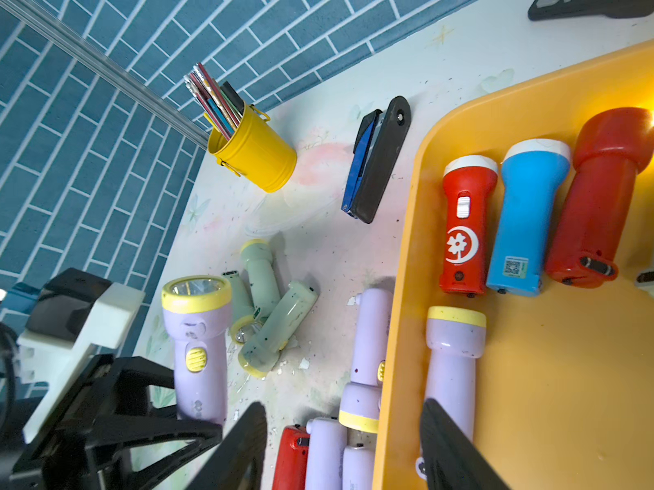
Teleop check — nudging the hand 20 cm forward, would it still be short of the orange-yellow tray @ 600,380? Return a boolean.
False
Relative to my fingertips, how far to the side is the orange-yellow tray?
18.1 cm right
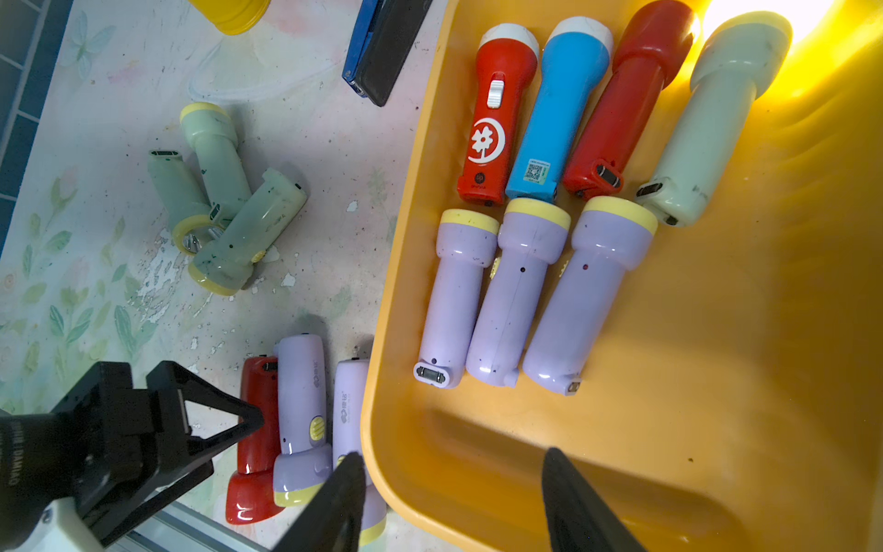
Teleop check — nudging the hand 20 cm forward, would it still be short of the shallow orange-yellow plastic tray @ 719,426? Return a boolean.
False
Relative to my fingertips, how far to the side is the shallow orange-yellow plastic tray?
17.7 cm right
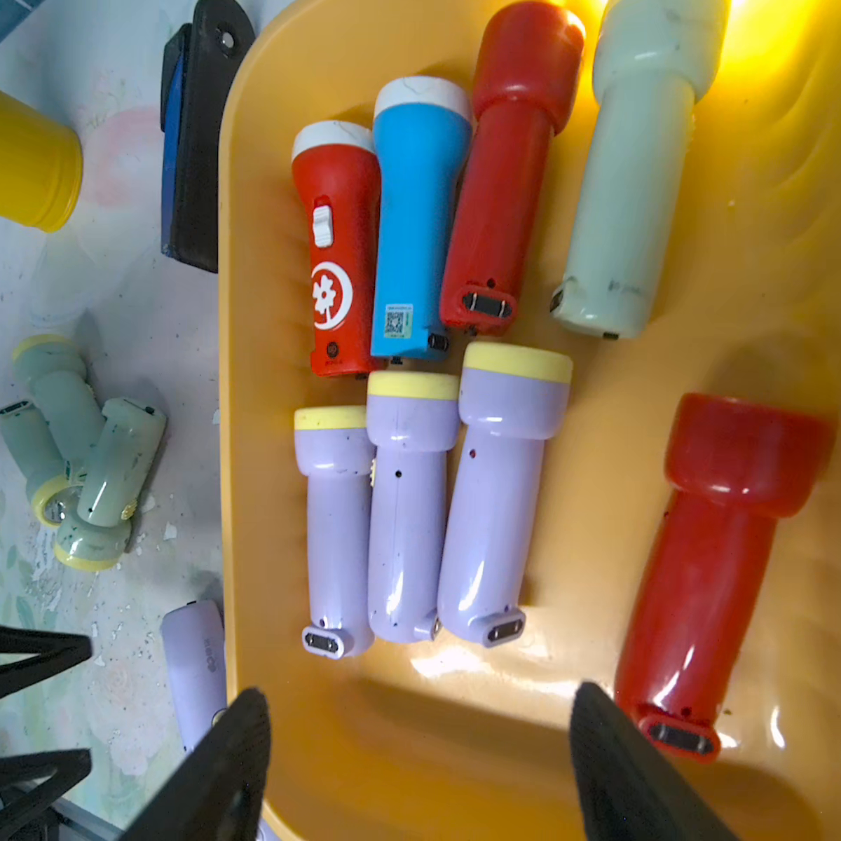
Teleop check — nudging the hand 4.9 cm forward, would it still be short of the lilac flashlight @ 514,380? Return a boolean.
True
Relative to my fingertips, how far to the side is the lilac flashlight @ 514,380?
4.1 cm right
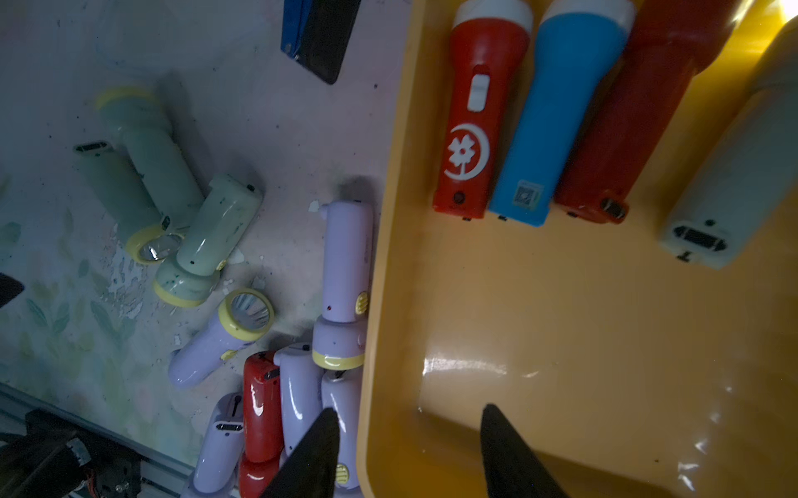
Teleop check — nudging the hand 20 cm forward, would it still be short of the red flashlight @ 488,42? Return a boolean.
False
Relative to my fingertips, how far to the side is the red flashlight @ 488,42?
4.8 cm right
